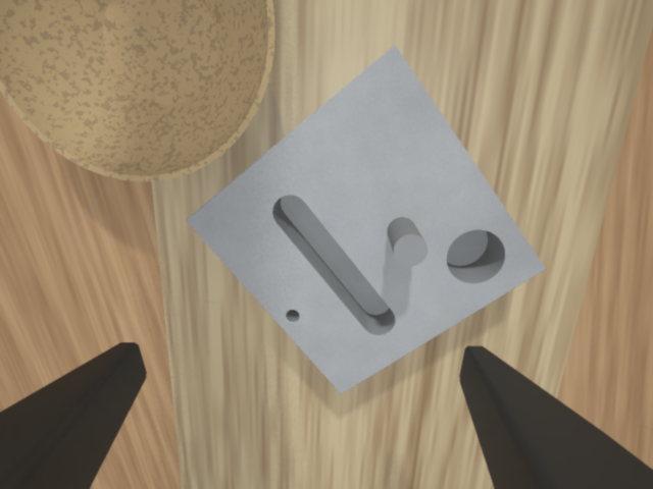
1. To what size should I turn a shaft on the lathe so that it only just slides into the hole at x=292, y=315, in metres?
~0.006 meters
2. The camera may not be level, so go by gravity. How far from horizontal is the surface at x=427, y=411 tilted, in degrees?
~0 degrees
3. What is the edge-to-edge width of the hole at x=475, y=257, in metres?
~0.025 meters
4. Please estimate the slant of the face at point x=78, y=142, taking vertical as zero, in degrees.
~34 degrees
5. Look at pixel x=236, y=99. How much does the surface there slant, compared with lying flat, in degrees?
~45 degrees
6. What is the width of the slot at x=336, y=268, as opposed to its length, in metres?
~0.016 meters
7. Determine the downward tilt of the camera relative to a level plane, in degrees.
~72 degrees
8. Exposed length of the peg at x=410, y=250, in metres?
~0.027 meters
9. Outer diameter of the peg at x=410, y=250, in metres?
~0.012 meters
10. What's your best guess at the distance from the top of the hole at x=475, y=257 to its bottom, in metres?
~0.023 meters
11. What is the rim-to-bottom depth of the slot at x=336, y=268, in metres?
~0.020 meters
